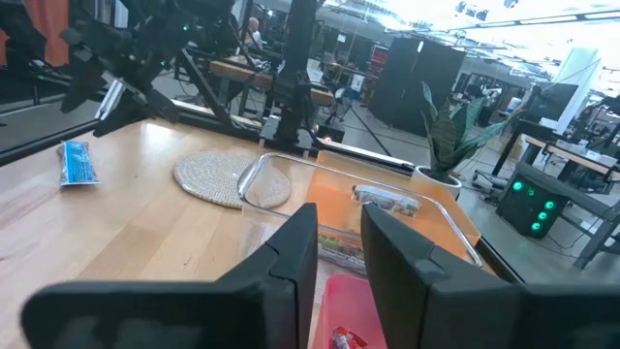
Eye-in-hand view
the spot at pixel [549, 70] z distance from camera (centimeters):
401.4
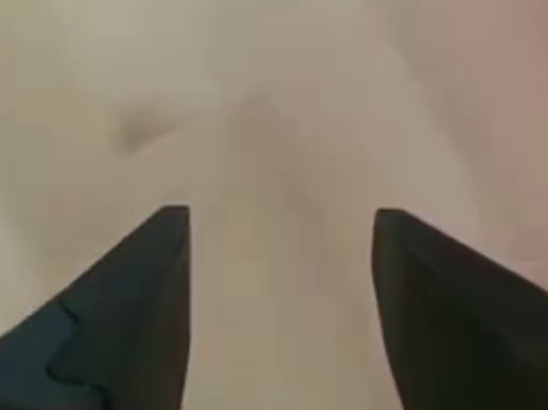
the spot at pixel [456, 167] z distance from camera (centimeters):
23.4
